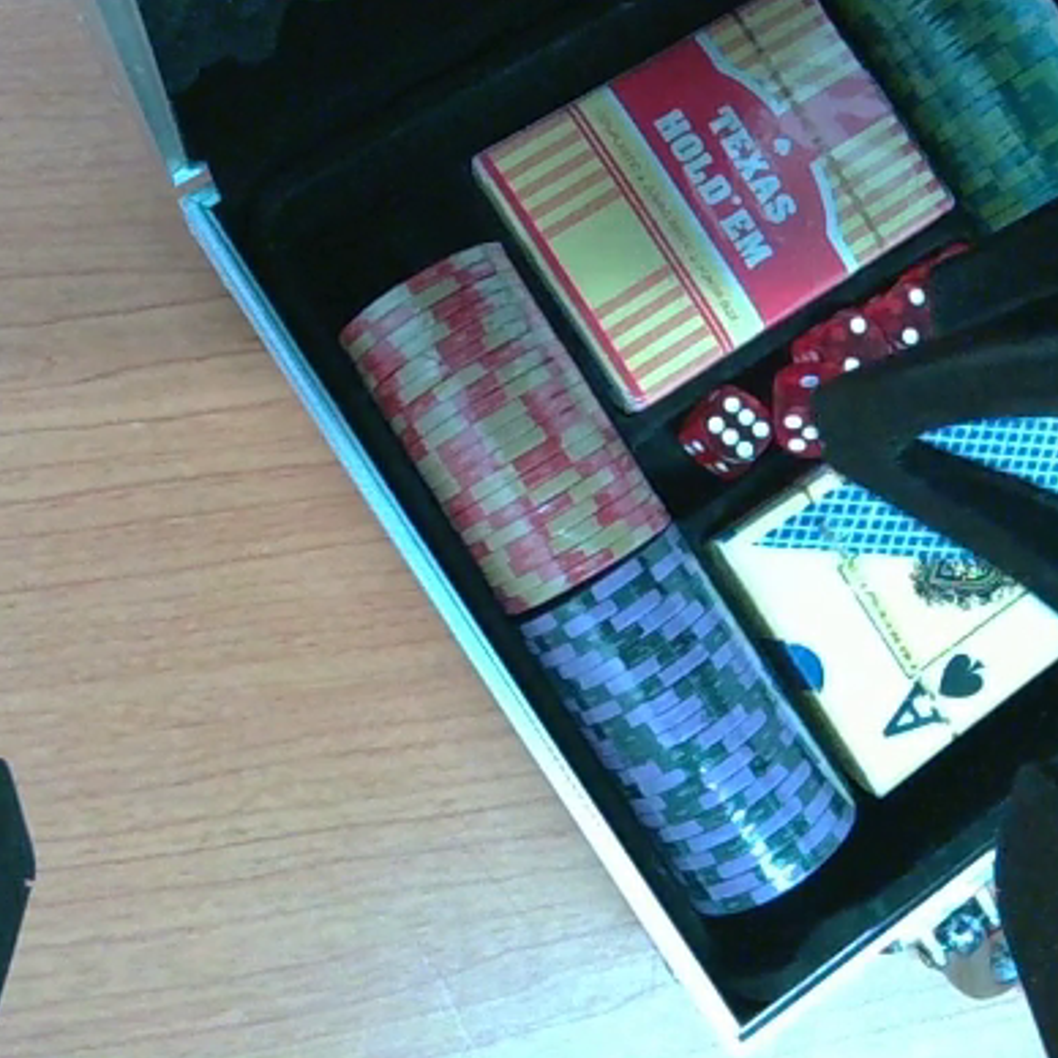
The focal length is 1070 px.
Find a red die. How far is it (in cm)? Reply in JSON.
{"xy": [723, 432], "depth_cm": 23.5}
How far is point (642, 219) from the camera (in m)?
0.23
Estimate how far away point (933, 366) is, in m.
0.14
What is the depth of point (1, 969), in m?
0.09
